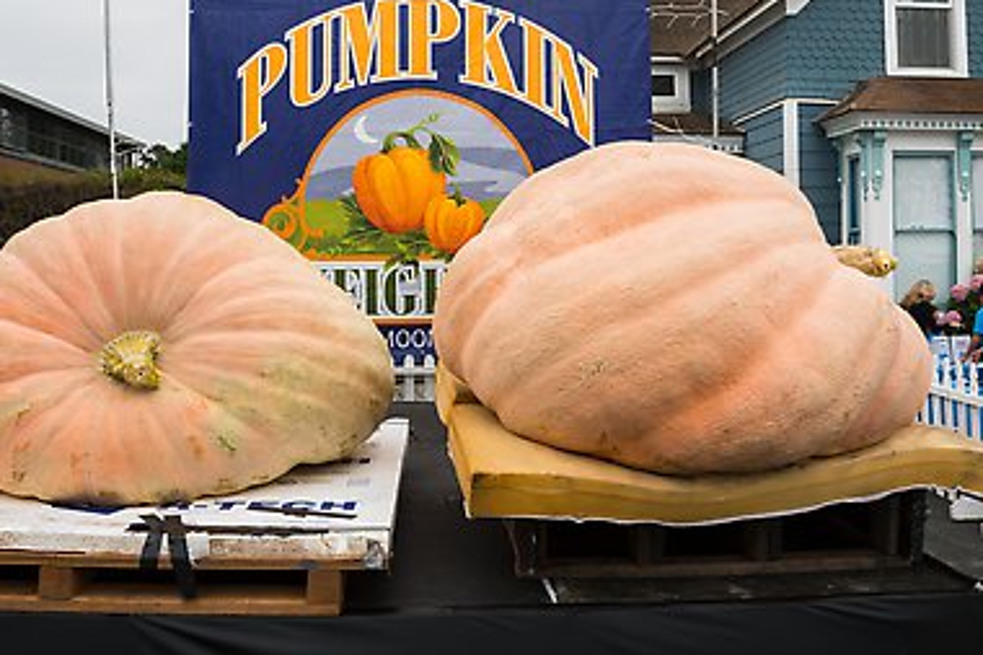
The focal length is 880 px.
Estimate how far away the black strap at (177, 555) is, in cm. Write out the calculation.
Endpoints: (170, 515), (184, 598)
Real size ≈ 19.2 cm
Size in pixels = √((184 − 170)² + (598 − 515)²) = 84 px
Distance = focal length × real size / size in pixels = 880 × 19.2 / 84 = 201.1 cm
